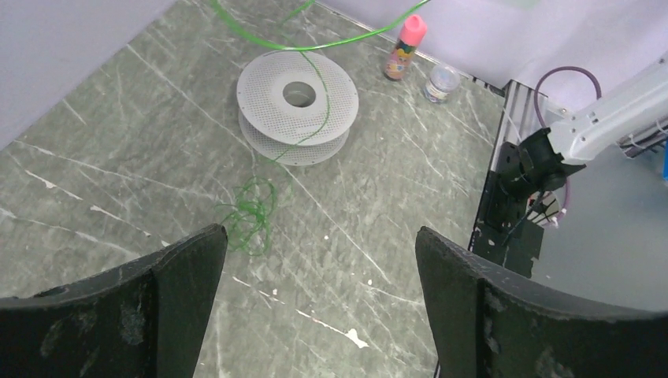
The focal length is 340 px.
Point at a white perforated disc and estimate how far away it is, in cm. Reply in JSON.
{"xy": [283, 121], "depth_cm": 52.9}
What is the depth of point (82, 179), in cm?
49.7
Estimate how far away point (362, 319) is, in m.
0.492
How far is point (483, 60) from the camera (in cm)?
77.0
